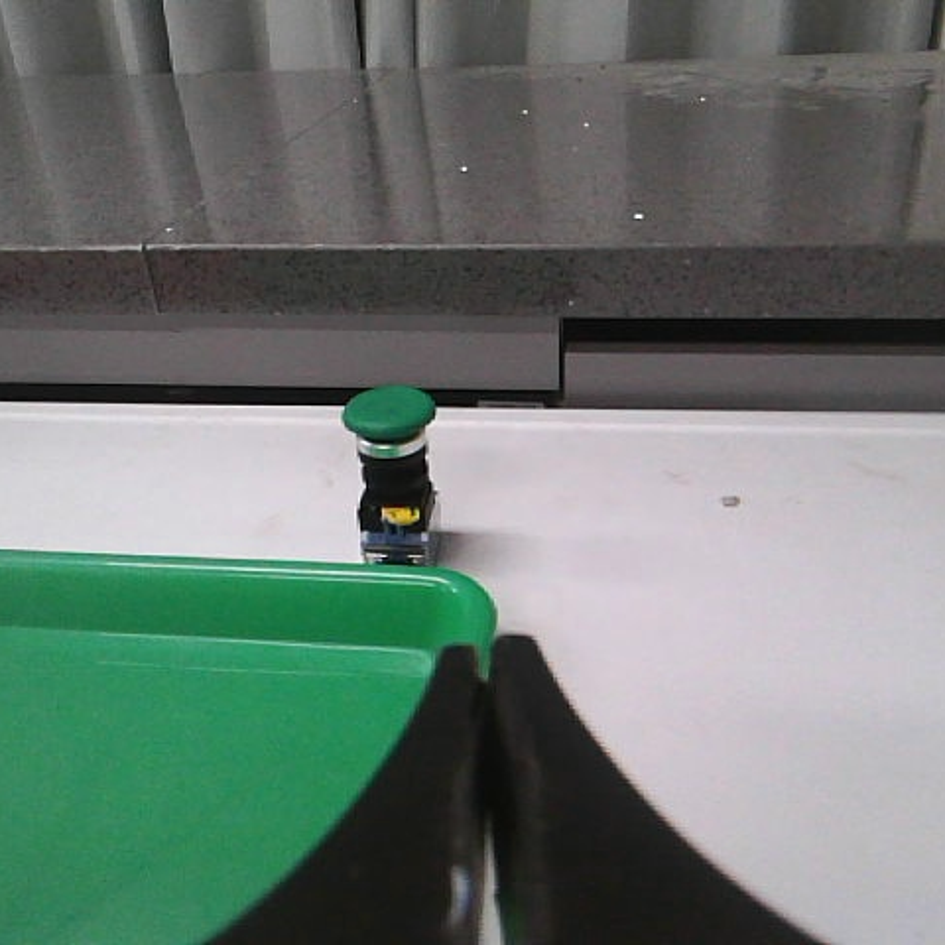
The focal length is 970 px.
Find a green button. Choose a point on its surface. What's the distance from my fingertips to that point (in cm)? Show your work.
Where the fingertips would meet: pixel (502, 715), depth ~ 11.7 cm
Green button: pixel (386, 414), depth ~ 39.1 cm
Forward = object depth - fingertip depth = 39.1 - 11.7 = 27.4 cm
Right of the fingertips ~ -4.0 cm
Down from the fingertips ~ -4.6 cm
Straight-line distance = sqrt(forward**2 + right**2 + down**2) = sqrt(27.4**2 + (-4.0)**2 + (-4.6)**2) = 28.1 cm
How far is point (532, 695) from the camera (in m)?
0.096
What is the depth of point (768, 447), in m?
0.503
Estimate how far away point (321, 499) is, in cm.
48.4
